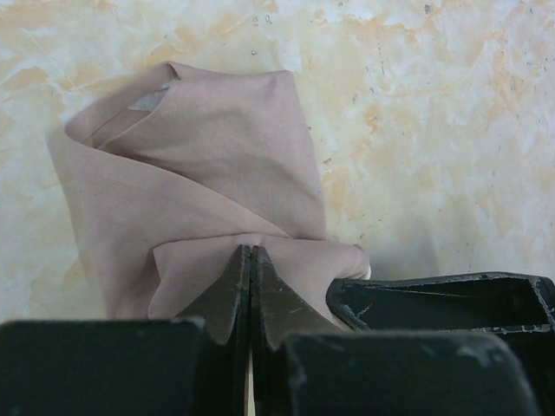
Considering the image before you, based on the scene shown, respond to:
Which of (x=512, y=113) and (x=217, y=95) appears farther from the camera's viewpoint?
(x=512, y=113)

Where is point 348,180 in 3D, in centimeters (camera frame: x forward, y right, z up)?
(19.3, 3.5, 1.4)

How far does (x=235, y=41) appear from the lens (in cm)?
16.6

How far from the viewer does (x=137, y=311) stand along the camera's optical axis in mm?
138

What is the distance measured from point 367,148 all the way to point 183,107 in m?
0.10

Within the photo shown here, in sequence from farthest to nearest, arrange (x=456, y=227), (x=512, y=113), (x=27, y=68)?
(x=512, y=113) → (x=456, y=227) → (x=27, y=68)

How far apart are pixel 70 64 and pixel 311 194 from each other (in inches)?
4.28

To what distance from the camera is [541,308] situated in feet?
0.48

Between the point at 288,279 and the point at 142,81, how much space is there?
0.10 meters

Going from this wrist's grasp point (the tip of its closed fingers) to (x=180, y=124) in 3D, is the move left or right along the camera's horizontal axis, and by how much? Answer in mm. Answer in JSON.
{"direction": "left", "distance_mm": 26}

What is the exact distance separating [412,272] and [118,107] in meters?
0.17

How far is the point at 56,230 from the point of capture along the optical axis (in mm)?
128

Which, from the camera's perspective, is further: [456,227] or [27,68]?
[456,227]

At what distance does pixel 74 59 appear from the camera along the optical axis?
13.3 cm

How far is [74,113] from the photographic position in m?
0.13

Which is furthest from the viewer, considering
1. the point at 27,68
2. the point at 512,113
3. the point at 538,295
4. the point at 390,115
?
the point at 512,113

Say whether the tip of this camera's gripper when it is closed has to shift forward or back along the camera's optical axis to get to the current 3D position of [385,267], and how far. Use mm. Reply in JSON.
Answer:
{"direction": "forward", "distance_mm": 54}

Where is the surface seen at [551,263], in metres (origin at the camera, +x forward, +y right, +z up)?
(0.279, 0.195, -0.039)

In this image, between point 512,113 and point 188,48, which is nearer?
point 188,48

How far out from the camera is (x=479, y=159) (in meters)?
0.25

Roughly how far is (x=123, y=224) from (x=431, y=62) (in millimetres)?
199

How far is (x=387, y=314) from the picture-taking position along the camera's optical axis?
0.15m

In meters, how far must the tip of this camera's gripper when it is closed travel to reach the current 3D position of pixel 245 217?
0.02

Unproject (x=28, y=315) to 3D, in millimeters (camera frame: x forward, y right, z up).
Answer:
(122, -86, -37)

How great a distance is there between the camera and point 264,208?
161 millimetres

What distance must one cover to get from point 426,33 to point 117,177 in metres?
0.20

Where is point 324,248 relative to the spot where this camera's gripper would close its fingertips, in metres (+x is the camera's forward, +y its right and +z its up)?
(0.014, 0.031, 0.002)
